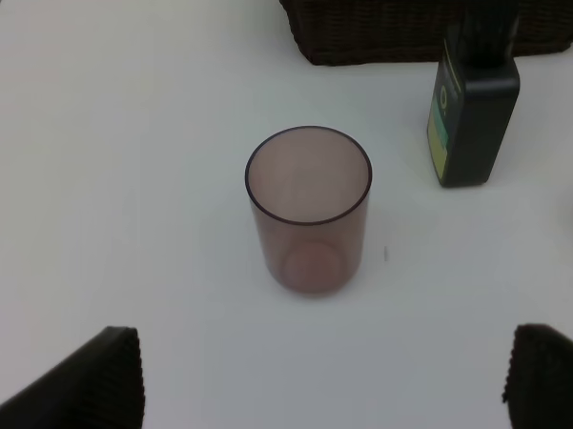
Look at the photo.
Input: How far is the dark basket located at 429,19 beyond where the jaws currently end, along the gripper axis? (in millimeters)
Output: 400 mm
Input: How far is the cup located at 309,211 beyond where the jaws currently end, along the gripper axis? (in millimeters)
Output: 239 mm
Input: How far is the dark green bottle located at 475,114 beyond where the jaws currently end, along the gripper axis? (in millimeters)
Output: 263 mm
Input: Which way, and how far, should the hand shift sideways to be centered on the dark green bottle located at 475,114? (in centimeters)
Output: 10.4 cm to the right
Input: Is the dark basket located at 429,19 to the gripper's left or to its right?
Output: right
